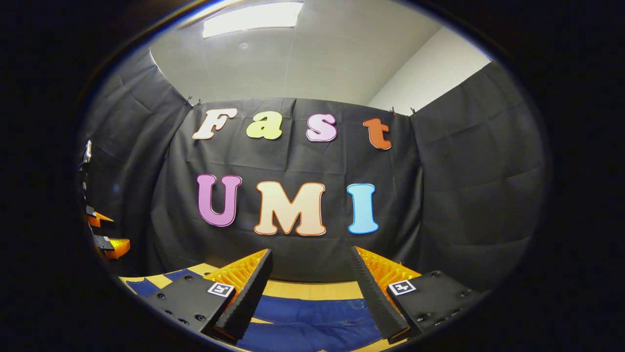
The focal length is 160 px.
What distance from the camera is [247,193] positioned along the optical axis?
71.9 centimetres

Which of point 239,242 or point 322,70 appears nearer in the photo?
point 239,242

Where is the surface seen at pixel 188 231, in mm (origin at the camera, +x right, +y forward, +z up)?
(-720, 633, -342)

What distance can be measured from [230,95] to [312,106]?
171.0 centimetres

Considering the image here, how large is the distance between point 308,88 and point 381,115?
1235mm

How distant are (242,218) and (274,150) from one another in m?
0.433

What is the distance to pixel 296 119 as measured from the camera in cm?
87.2

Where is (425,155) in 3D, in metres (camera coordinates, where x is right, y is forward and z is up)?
(0.755, 0.836, 0.187)

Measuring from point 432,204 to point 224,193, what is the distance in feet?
3.948

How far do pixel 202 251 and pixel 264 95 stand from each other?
2180 millimetres

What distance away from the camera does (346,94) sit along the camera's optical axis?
176.2cm

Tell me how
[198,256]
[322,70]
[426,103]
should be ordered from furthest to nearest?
[322,70]
[426,103]
[198,256]

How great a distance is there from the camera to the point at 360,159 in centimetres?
83.1

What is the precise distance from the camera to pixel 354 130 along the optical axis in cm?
88.8

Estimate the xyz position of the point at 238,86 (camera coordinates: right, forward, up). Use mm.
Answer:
(-1016, 1571, 1441)

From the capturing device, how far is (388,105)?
1374 millimetres

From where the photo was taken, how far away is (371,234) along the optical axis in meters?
0.731

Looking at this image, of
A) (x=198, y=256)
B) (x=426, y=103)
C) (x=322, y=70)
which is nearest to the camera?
(x=198, y=256)

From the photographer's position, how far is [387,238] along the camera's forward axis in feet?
2.446

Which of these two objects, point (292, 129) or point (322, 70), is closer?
point (292, 129)

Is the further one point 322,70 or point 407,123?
point 322,70

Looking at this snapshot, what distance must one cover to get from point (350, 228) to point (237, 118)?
3.208 ft

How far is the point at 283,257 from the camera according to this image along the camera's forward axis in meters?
0.668
